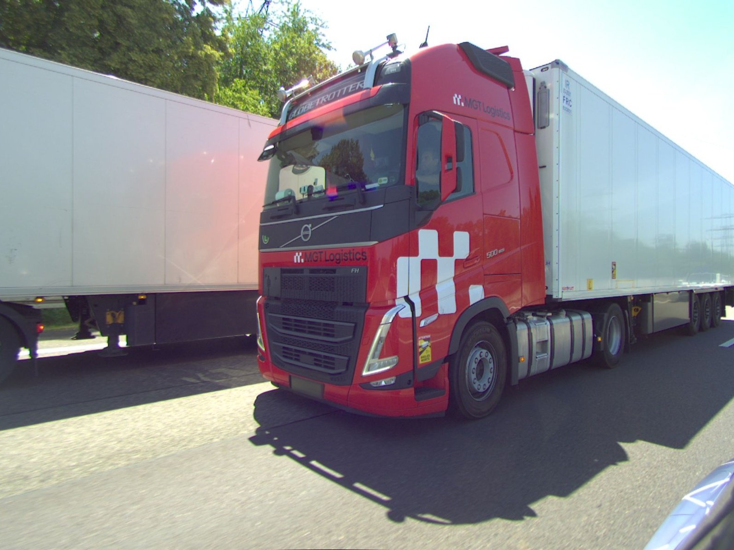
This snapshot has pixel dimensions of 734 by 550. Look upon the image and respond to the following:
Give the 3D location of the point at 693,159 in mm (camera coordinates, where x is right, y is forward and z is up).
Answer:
(7024, 10360, 2412)

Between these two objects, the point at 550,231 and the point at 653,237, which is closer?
the point at 550,231

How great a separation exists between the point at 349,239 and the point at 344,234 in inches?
4.7

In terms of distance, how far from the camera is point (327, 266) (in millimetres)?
5238

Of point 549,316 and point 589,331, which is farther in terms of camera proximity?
point 589,331

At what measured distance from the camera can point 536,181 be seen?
5611mm

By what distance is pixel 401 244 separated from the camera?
4.32m

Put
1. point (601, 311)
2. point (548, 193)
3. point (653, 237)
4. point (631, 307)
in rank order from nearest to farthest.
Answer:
point (548, 193) → point (601, 311) → point (631, 307) → point (653, 237)

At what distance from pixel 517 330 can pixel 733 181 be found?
40.3ft

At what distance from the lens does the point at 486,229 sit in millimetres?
4758

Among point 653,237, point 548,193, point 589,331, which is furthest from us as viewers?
point 653,237

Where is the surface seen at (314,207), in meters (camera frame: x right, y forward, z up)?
(-0.61, 5.36, 0.77)

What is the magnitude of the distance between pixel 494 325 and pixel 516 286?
25.1 inches

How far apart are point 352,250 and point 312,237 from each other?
0.77 m

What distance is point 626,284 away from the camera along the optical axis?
296 inches

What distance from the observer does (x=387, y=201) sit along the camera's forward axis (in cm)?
446

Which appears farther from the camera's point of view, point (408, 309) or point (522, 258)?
point (522, 258)

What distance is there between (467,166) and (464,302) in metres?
1.24

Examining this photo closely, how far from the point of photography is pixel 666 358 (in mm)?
7871

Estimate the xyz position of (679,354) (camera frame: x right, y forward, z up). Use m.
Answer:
(5.46, 8.42, -1.33)

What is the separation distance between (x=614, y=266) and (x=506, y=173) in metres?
3.10

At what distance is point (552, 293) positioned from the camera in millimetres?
5814

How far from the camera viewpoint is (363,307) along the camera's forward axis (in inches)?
186
